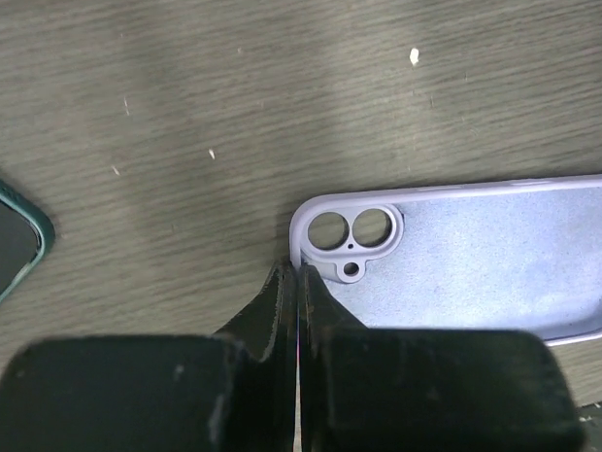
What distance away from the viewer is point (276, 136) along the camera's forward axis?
0.139m

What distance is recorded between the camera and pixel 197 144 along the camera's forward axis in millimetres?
136

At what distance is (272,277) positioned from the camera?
12.8cm

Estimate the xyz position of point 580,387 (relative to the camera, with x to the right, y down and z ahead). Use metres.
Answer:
(0.145, 0.084, 0.195)

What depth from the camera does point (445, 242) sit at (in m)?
0.156

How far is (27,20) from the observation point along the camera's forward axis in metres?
0.119

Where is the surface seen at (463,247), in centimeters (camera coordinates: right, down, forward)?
(6.8, 0.9, 15.8)

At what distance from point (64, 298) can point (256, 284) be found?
75 mm

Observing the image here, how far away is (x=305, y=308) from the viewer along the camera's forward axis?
99 millimetres

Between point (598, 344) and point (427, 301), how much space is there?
0.327 feet

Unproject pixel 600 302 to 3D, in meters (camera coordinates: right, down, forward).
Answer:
(0.141, 0.036, 0.176)

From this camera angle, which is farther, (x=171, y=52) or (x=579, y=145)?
(x=579, y=145)

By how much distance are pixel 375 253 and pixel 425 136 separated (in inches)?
1.94

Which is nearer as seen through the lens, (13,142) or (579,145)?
(13,142)

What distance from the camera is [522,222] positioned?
157mm

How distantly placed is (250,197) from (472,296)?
4.16 inches

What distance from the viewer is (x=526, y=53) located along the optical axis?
139 millimetres

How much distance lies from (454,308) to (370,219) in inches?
2.31

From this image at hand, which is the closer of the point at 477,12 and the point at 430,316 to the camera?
the point at 477,12

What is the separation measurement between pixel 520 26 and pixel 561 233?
0.086 meters

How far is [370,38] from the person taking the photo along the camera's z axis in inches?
5.17
